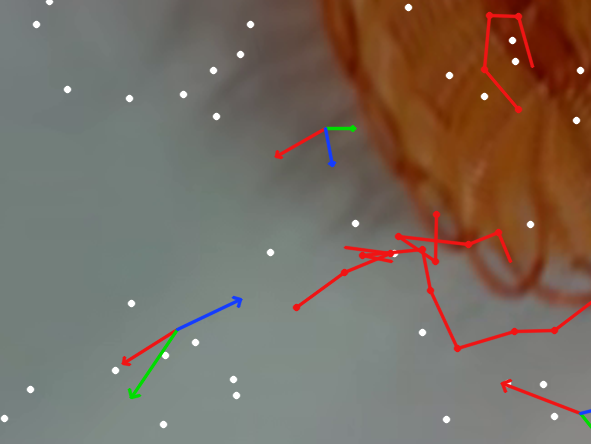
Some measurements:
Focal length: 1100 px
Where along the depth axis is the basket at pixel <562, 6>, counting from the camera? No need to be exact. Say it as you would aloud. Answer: thirty-two centimetres
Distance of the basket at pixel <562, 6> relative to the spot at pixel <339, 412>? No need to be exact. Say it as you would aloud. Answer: fifteen centimetres
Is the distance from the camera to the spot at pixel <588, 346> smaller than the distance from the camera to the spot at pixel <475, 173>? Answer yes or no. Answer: no
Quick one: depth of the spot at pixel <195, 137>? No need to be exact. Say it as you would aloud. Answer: thirty-one centimetres
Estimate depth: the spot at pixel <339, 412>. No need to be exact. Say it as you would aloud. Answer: thirty-eight centimetres
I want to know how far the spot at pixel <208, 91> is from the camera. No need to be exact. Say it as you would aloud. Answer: thirty centimetres
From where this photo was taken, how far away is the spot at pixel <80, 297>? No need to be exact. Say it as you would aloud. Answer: thirty-two centimetres
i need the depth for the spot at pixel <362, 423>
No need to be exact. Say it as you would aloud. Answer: thirty-eight centimetres
